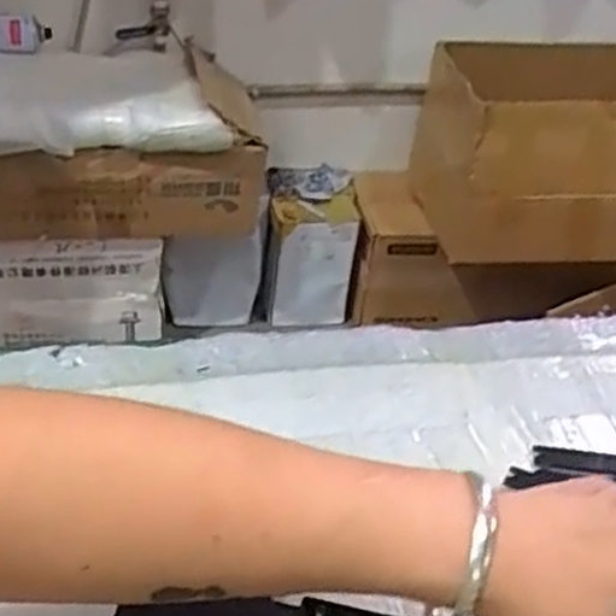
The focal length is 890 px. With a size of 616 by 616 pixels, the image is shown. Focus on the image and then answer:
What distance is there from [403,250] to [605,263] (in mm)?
381

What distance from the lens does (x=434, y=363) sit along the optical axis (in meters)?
0.554

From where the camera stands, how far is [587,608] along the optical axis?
28.9 cm

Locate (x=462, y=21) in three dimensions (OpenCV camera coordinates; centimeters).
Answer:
(30.5, -57.2, 181.1)

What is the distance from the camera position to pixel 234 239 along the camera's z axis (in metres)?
1.670

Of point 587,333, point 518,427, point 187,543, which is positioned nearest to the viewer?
point 187,543

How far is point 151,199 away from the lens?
155.6cm

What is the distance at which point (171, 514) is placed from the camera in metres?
0.276

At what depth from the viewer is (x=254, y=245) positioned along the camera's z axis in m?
1.699

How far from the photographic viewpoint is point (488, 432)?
1.680 ft

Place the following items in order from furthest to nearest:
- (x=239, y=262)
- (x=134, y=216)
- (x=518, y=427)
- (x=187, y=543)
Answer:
1. (x=239, y=262)
2. (x=134, y=216)
3. (x=518, y=427)
4. (x=187, y=543)

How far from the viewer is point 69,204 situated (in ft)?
4.987

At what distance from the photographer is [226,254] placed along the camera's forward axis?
5.575 feet

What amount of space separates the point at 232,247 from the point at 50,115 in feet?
1.401

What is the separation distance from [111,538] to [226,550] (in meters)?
0.036

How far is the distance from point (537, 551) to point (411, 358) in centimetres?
26.4

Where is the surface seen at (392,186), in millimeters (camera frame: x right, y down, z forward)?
(177, -259, 1914)

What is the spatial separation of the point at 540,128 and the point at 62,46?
866 mm

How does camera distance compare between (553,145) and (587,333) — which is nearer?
(587,333)

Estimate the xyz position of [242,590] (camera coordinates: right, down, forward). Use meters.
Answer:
(-0.022, 0.093, 0.293)

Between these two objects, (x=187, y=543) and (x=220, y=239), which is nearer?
(x=187, y=543)

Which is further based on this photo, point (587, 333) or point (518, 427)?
point (587, 333)

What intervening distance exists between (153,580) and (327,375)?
0.852 ft
